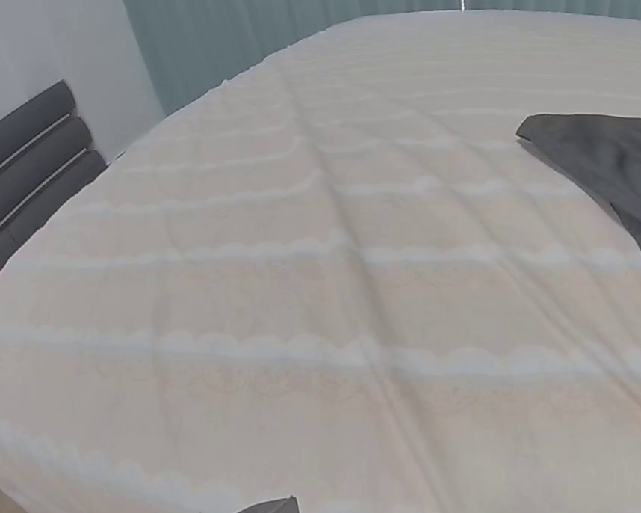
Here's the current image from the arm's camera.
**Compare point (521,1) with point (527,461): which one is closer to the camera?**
point (527,461)

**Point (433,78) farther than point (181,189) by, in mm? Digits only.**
102

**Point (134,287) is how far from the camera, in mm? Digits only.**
285

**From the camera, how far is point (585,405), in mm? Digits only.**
123

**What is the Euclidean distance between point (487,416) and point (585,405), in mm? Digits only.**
42

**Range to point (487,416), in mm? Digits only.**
137

